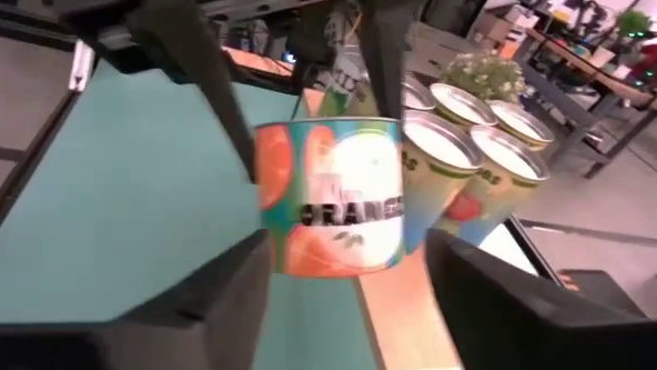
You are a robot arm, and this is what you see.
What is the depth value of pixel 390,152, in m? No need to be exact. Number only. 0.14
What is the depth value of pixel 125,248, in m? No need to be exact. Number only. 0.37
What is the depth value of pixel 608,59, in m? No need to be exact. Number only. 3.23
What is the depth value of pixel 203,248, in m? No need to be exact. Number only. 0.41
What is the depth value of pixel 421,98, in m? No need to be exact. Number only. 0.31
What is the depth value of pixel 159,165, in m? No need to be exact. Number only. 0.48
